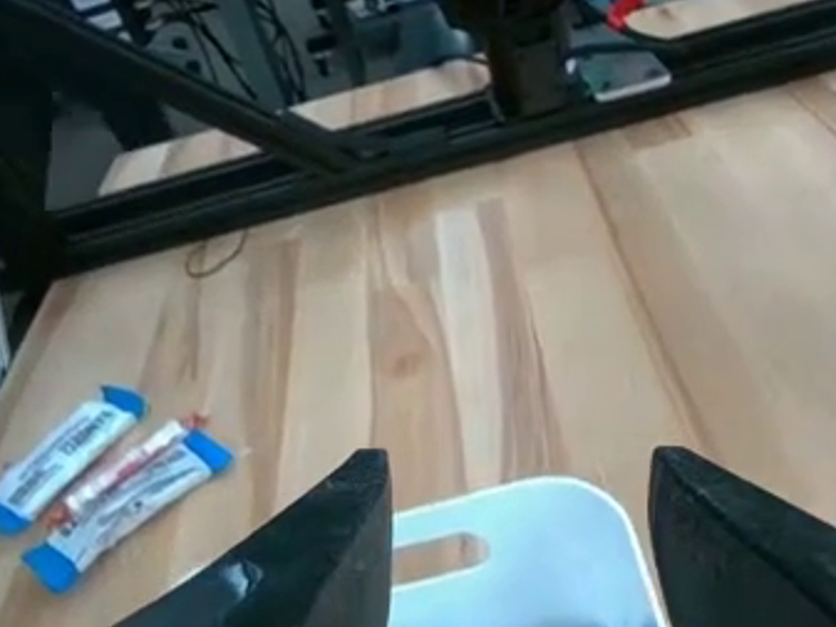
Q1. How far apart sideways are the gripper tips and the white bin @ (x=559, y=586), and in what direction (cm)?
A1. 1.8 cm right.

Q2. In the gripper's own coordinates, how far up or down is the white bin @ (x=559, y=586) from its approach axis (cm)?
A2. 9.9 cm down.

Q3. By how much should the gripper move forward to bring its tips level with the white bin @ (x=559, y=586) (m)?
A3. 0.111 m.

